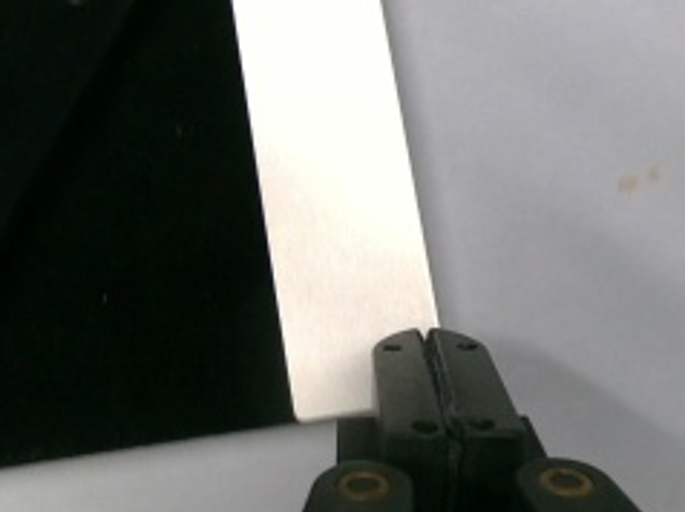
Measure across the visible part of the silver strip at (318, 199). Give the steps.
Actual size ≈ 3.0 cm
Edges: (262, 208), (413, 185)
Size in pixels = √((413 - 262)² + (208 - 185)²) = 153 px
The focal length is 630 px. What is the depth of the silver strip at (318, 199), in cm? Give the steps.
Distance from the camera = focal length × actual size / size in pixels = 630 × 3.0 / 153 = 12.4 cm
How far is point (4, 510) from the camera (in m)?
0.124
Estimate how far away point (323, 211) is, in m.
0.123
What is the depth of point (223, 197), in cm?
12.4
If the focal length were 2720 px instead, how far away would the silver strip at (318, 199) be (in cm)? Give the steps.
Distance from the camera = focal length × actual size / size in pixels = 2720 × 3.0 / 153 = 53.3 cm
